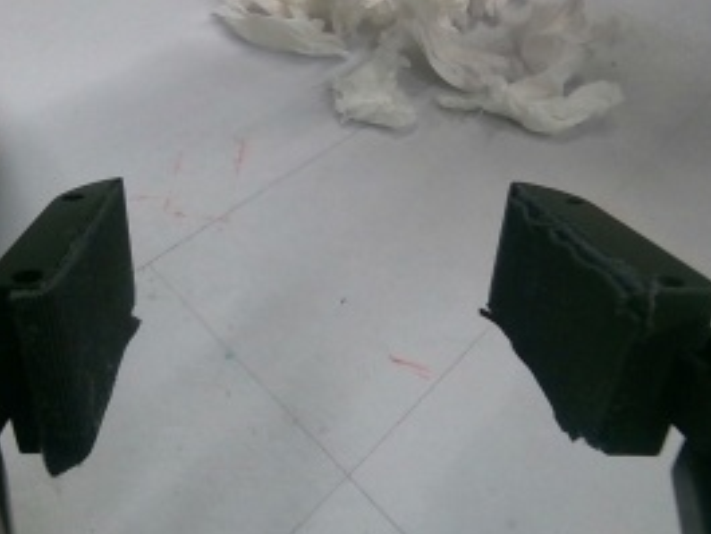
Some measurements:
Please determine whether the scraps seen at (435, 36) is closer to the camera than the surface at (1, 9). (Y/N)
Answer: N.
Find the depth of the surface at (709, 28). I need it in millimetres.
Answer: 362 mm.
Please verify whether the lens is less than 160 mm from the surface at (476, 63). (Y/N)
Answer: N.
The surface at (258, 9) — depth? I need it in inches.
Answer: 11.1 in.
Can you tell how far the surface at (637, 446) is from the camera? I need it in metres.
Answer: 0.089 m.
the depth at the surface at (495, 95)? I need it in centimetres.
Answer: 27.9 cm.
